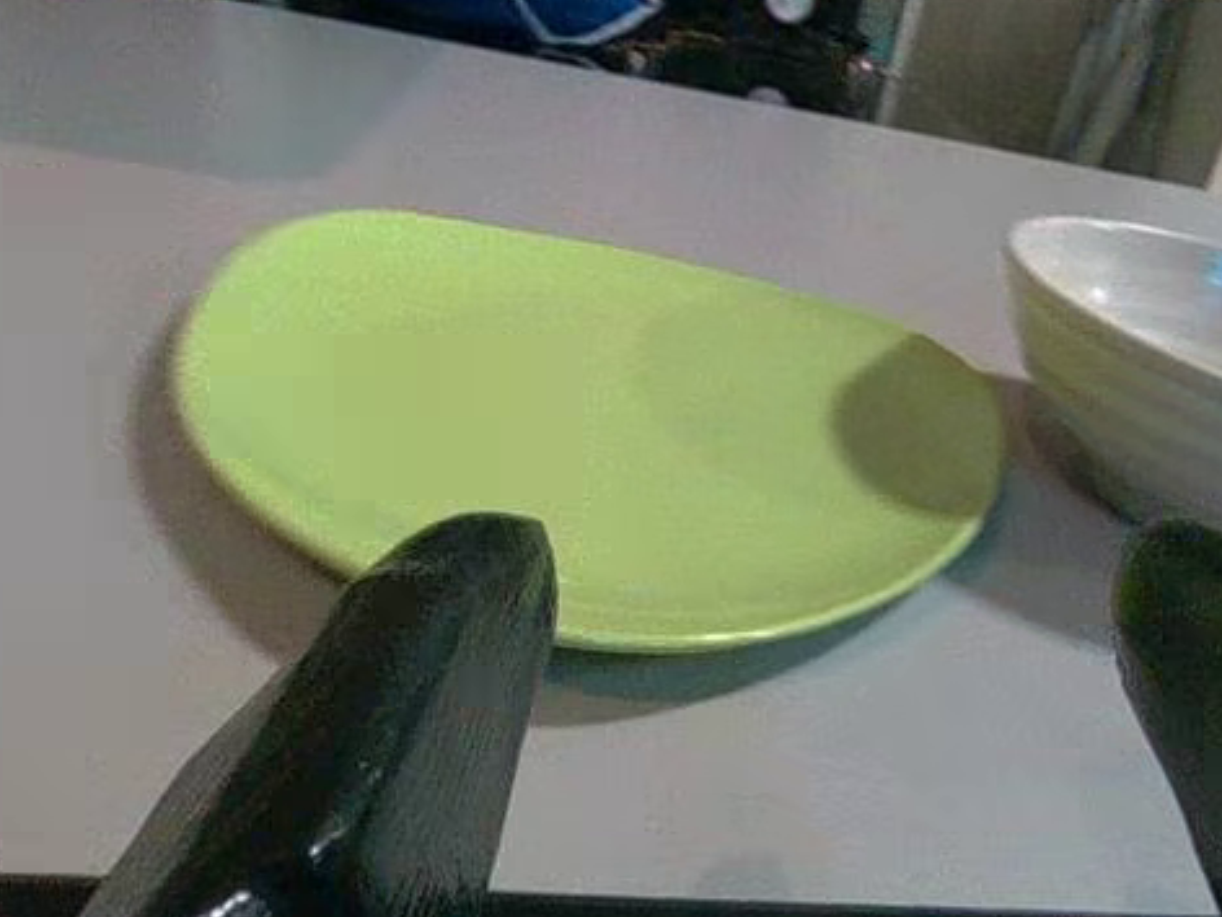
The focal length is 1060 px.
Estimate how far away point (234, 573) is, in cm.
20.6
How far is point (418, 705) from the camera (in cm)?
6.8
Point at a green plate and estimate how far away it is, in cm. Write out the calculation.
Position in the image: (752, 459)
Edge pixels: (178, 347), (972, 536)
Span in pixels = √((972 − 178)² + (536 − 347)²) = 816 px
True span ≈ 19.9 cm
Distance = focal length × true span ÷ span in pixels = 1060 × 19.9 ÷ 816 = 25.9 cm
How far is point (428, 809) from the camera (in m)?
0.07
